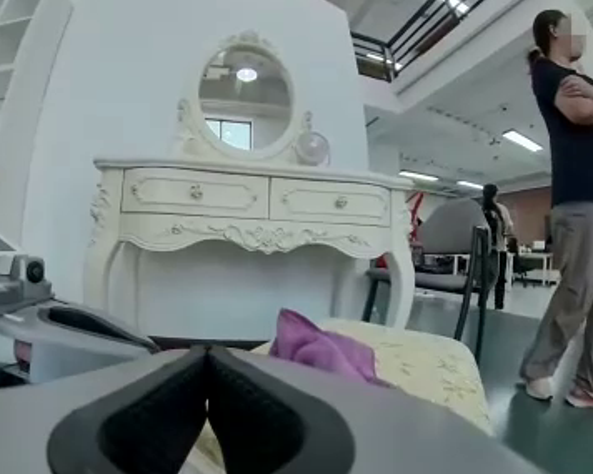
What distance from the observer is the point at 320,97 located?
48.74 inches

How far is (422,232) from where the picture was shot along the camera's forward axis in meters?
1.30

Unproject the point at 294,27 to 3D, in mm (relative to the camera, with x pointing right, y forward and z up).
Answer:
(69, 1215, 1184)

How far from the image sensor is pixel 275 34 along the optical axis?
45.86 inches

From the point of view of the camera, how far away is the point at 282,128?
3.817ft

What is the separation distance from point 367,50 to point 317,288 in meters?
4.12

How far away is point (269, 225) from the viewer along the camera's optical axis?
27.07 inches

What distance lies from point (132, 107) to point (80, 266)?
2.563 ft

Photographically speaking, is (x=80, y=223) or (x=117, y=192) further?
(x=80, y=223)

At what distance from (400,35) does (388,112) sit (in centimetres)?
128.3

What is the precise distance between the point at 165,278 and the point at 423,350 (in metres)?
0.95

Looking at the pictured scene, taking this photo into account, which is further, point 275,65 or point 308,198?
point 275,65

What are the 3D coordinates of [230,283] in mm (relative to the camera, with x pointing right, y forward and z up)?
(-279, 1066, -207)

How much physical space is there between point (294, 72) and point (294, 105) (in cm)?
22.0

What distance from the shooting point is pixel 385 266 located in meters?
1.25

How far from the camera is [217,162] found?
24.53 inches

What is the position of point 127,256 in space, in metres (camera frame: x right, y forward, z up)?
(-0.637, 0.811, -0.085)

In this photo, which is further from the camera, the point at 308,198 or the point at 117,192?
the point at 308,198

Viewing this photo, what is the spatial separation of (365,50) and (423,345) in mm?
4604

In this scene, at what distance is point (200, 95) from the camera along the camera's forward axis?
1.01 meters

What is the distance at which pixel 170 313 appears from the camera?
0.96 meters
